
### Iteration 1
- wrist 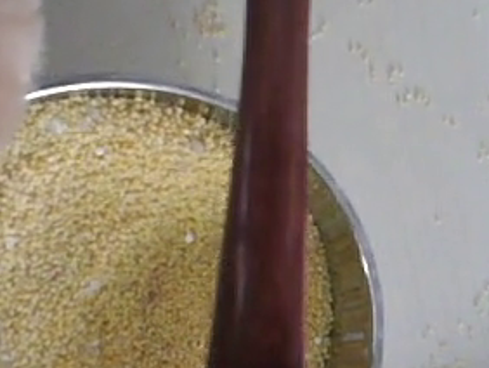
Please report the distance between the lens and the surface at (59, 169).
Depth: 21.0 centimetres.
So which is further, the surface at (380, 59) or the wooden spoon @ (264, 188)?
the surface at (380, 59)
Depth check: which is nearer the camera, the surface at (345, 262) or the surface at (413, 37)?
The closer one is the surface at (345, 262).
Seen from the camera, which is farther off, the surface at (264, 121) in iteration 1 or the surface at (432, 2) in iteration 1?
The surface at (432, 2) in iteration 1 is deeper.
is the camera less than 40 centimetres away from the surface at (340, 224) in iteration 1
Yes.

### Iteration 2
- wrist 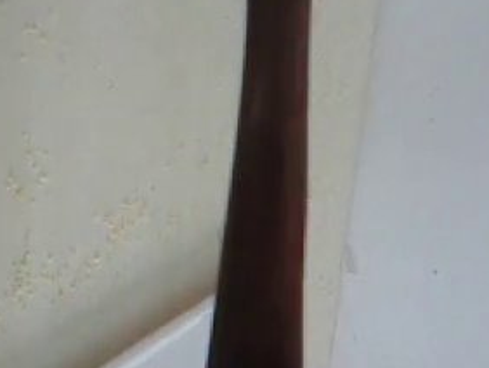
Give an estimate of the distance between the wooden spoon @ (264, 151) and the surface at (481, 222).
Best guess: 42.5 centimetres.
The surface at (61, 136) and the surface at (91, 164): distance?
I'd say 2.2 centimetres.

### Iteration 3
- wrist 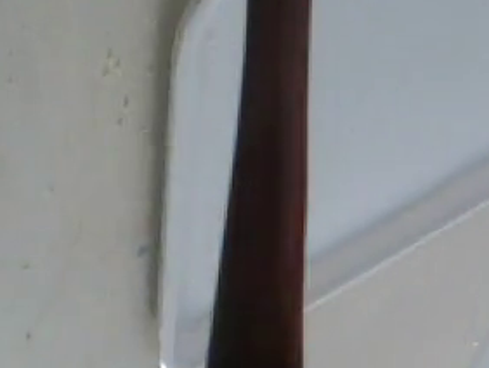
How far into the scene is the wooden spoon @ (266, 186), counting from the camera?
It's roughly 11.2 centimetres from the lens.
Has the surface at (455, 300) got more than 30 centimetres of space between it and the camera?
Yes.

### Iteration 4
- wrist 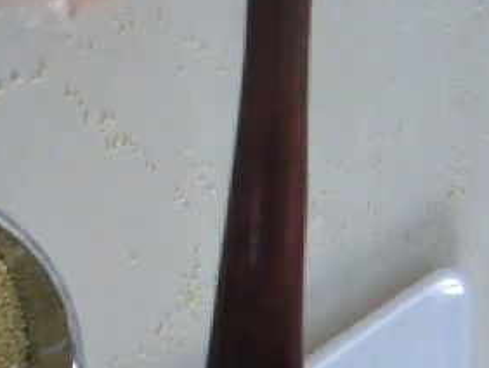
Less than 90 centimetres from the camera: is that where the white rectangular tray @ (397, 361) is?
Yes.
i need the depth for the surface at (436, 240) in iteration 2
Around 53.8 centimetres.
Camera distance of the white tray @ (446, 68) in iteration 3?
I'd estimate 37.0 centimetres.
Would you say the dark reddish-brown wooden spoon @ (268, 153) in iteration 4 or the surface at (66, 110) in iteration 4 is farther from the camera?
It's the surface at (66, 110) in iteration 4.
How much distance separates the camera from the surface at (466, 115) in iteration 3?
Somewhere near 40.9 centimetres.
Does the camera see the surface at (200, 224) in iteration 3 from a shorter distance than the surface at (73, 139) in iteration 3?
No.
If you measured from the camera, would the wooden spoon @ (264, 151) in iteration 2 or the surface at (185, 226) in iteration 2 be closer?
The wooden spoon @ (264, 151) in iteration 2 is closer to the camera.
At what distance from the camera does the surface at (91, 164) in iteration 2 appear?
That's 35.7 centimetres.
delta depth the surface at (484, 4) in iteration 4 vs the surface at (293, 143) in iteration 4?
That's about 31.4 centimetres.
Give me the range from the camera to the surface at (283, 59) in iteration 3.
11.6 centimetres.
